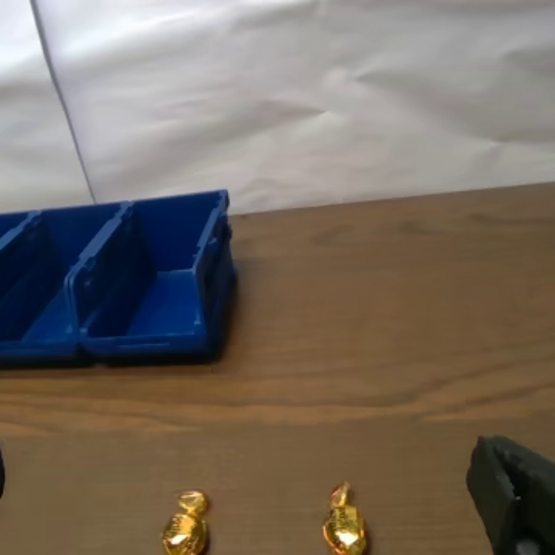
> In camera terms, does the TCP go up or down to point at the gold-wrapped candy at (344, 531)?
Down, as the camera sees it.
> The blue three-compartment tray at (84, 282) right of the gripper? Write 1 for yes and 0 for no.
0
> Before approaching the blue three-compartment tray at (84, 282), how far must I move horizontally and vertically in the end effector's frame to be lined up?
It's 123 mm to the left and 106 mm down in the gripper's frame.
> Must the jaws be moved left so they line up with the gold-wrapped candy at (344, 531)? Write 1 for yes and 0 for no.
0
